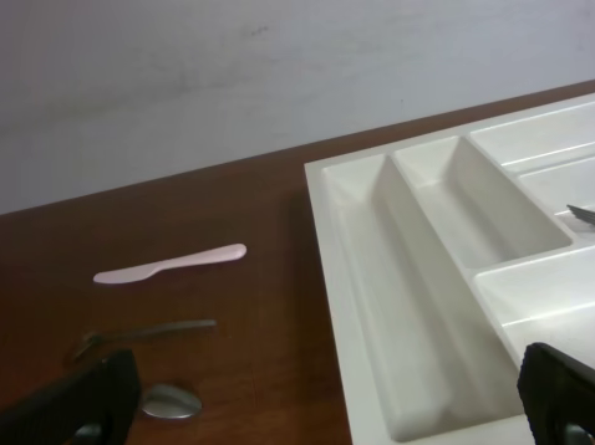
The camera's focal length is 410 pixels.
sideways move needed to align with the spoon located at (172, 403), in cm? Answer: 11.1 cm to the left
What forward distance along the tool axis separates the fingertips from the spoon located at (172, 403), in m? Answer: Approx. 0.125 m
